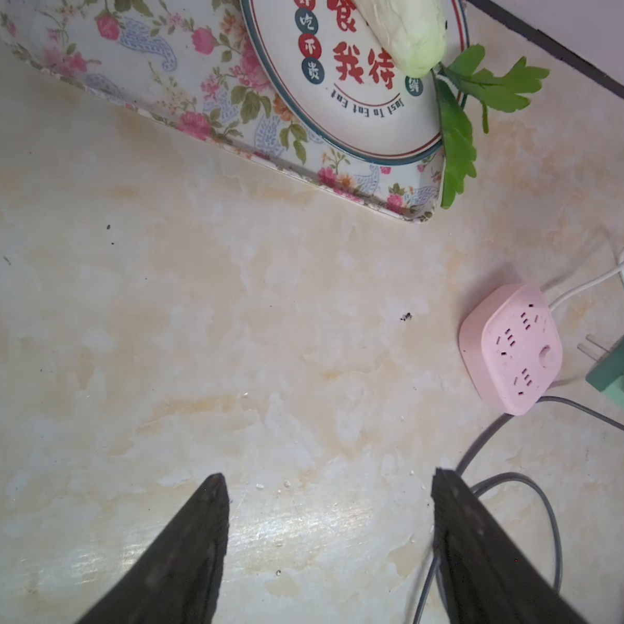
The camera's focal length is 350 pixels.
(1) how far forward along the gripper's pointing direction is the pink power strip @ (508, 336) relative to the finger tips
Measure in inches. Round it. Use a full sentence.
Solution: Counting only the direction the gripper points, the pink power strip @ (508, 336) is ahead of the jaw tips by 8 in.
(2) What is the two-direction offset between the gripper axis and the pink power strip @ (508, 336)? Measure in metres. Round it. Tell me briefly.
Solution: You'd move 0.16 m to the right and 0.08 m down.
